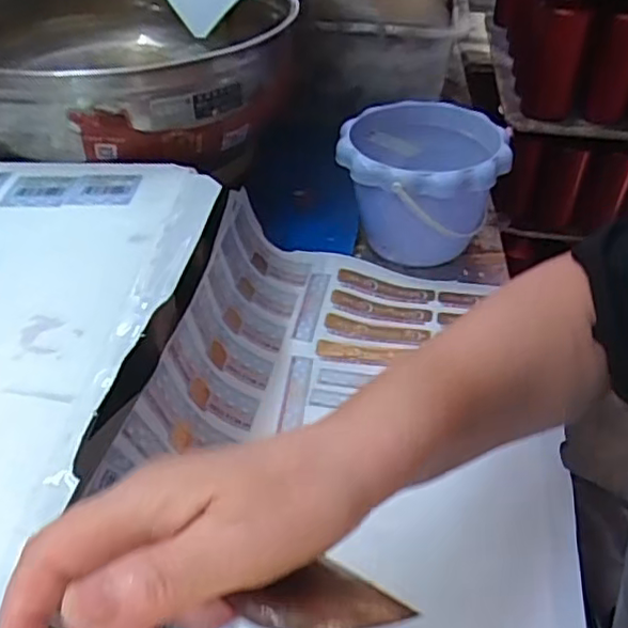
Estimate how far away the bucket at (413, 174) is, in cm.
65.8
